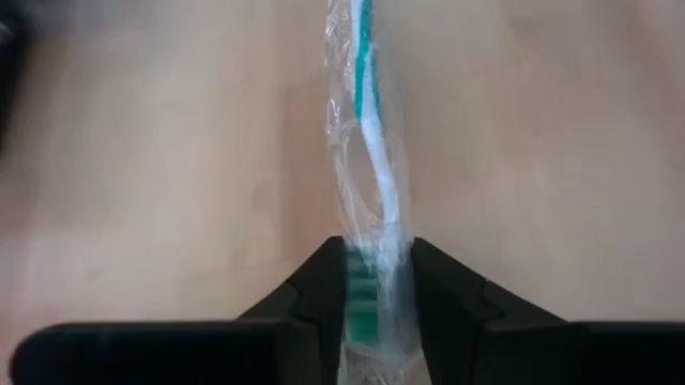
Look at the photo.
What's the range from the camera to the spot at column 249, row 162? Measure in cm. Approx. 13.8 centimeters.
The spot at column 120, row 270 — depth? Measure in cm. Approx. 13.2 centimeters.
Camera-to-spot at column 307, row 148 range? Measure in cm. Approx. 13.5 centimeters.
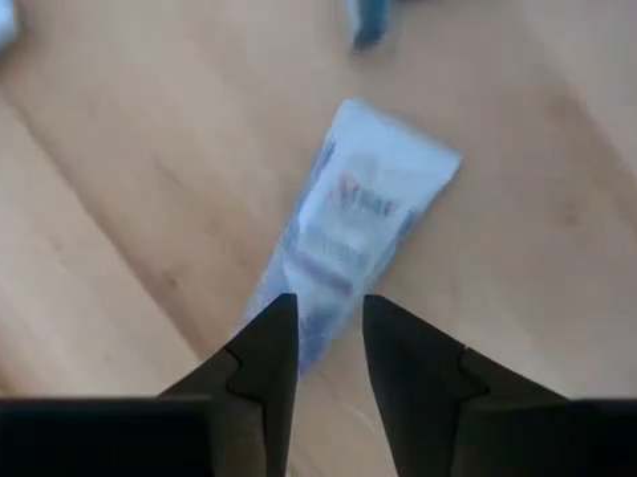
What's the range from the camera to the spot at column 138, row 68? Measure in cm. Approx. 14.0 centimeters.
The spot at column 278, row 196 — depth? Measure in cm. Approx. 13.9 centimeters.
Camera-to-spot at column 560, row 298 range? Measure in cm. Approx. 13.2 centimeters.
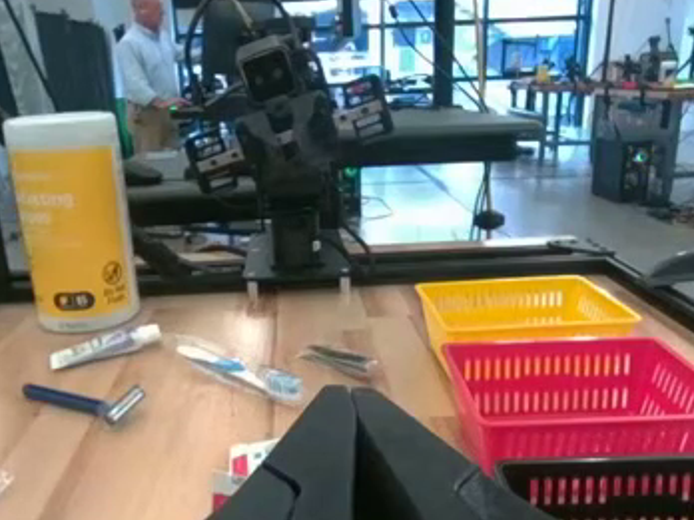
What's the range from the camera to the spot at column 218, row 244? Measure in cm. Approx. 91.7 centimeters.
The spot at column 314, row 283 — depth? Measure in cm. Approx. 75.0 centimeters.
Camera-to-spot at column 96, row 421 range? Measure in cm. Approx. 46.9 centimeters.
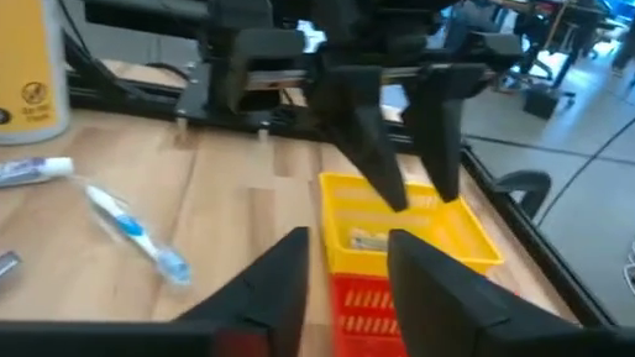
What's the range from the camera to the spot at column 351, row 305? Measure in cm. Approx. 30.1 centimeters.
The spot at column 614, row 264 — depth? Measure in cm. Approx. 197.2 centimeters.
Camera-to-spot at column 267, row 74 range? Measure in cm. Approx. 19.9 centimeters.
